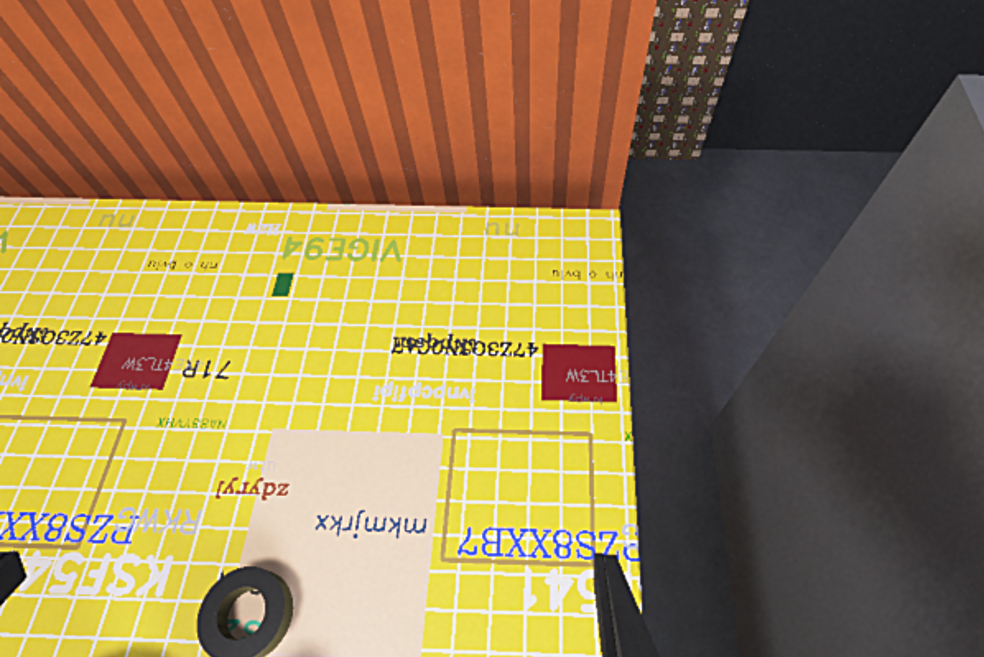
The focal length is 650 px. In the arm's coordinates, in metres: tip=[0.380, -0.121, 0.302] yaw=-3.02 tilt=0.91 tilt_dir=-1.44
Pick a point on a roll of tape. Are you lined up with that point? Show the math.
Roll of tape: at (221, 605)
Going straight down, the gripper lands at: (474, 648)
Offset right in the image ~ -0.172 m
Offset up in the image ~ 0.023 m
Image right, in the arm's axes = (cos(yaw), sin(yaw)) = (cos(-3.02), sin(-3.02)) = (-0.993, -0.121)
Image up, in the arm's axes = (-sin(yaw), cos(yaw)) = (0.121, -0.993)
Move = offset right * image right + offset up * image up = -0.172 * (-0.993, -0.121) + 0.023 * (0.121, -0.993) = (0.174, -0.002) m
New position = tip + move = (0.380, -0.121) + (0.174, -0.002) = (0.554, -0.123) m
Distance to move = sqrt(0.174**2 + (-0.002)**2) = 0.174 m
Lined up (within 0.02 m)? 0.174 >= 0.02, so no
